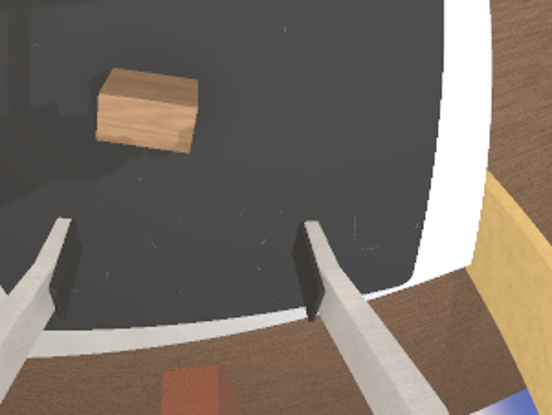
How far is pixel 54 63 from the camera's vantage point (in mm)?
228

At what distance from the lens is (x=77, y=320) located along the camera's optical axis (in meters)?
0.405

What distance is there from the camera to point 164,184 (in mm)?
305

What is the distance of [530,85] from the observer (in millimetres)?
1288

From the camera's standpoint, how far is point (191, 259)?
0.362 m

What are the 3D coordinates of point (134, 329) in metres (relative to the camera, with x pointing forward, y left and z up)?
(0.428, 0.155, -0.144)

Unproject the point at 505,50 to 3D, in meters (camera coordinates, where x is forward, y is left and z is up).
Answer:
(1.181, -0.822, 0.493)

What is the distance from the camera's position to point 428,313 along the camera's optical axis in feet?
6.822

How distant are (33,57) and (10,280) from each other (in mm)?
252

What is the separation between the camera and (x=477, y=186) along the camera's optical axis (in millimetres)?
369

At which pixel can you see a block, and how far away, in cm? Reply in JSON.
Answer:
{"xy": [147, 111], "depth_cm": 21.8}

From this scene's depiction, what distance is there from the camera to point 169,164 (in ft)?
0.965
